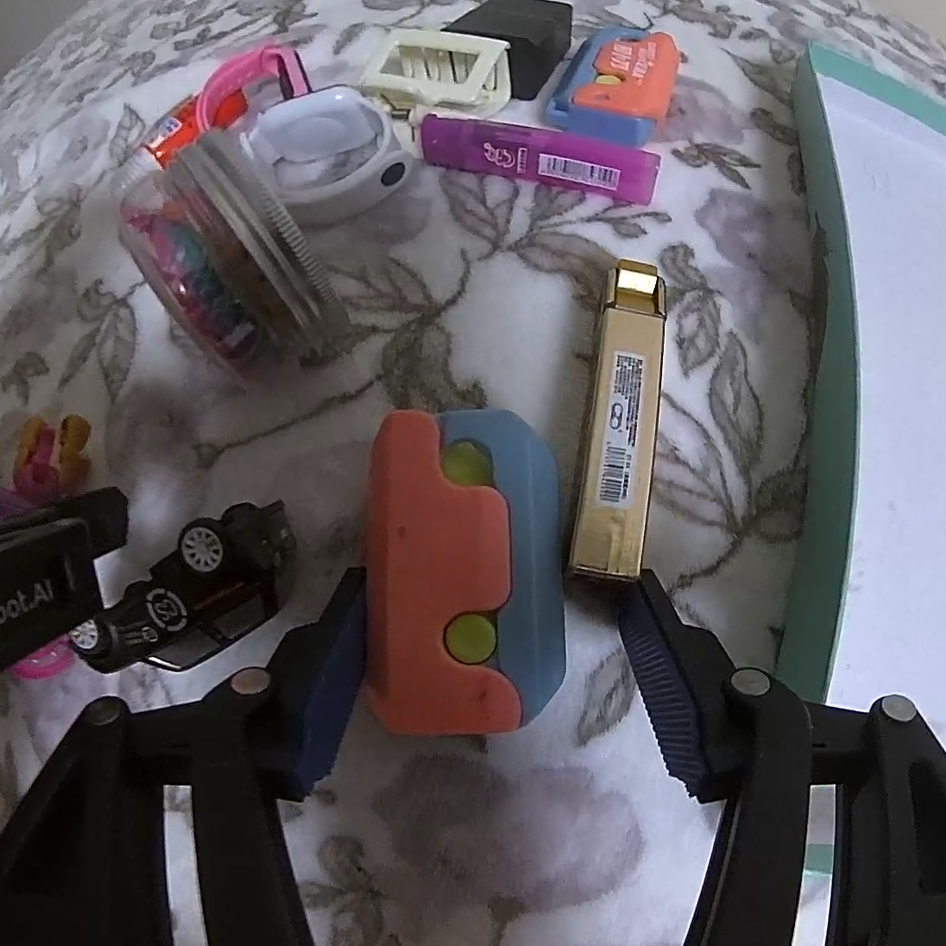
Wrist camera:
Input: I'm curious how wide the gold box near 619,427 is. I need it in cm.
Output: 1.7 cm.
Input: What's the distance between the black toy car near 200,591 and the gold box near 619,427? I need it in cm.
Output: 10.1 cm.
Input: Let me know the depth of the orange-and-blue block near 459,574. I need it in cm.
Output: 10.6 cm.
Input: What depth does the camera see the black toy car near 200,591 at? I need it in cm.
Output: 10.2 cm.
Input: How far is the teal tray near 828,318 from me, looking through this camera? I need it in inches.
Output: 5.1 in.
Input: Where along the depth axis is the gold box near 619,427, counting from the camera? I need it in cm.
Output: 11.7 cm.
